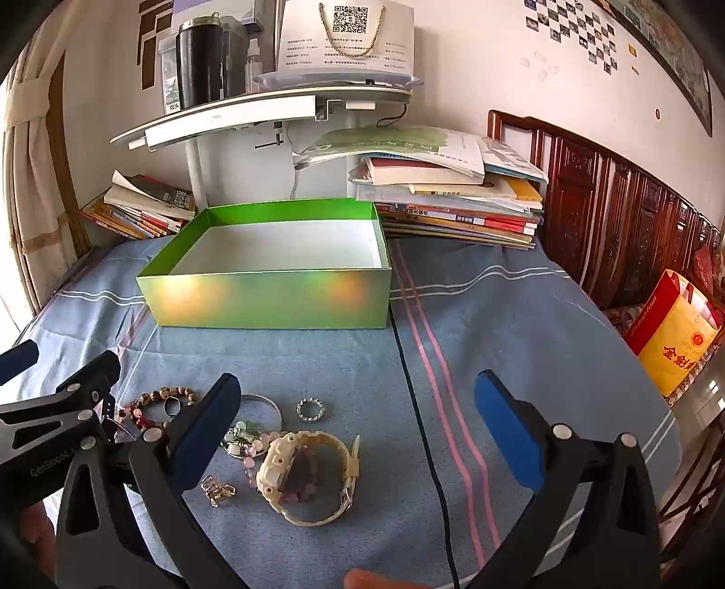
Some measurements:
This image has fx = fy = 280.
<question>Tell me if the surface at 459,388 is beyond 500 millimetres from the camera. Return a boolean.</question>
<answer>false</answer>
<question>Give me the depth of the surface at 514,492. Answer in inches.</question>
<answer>about 5.5 inches</answer>
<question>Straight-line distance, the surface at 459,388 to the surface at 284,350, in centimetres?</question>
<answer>about 16.7 centimetres</answer>
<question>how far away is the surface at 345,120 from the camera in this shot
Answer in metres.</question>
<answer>about 0.488 metres</answer>
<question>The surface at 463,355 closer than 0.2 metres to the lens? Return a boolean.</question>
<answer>false</answer>
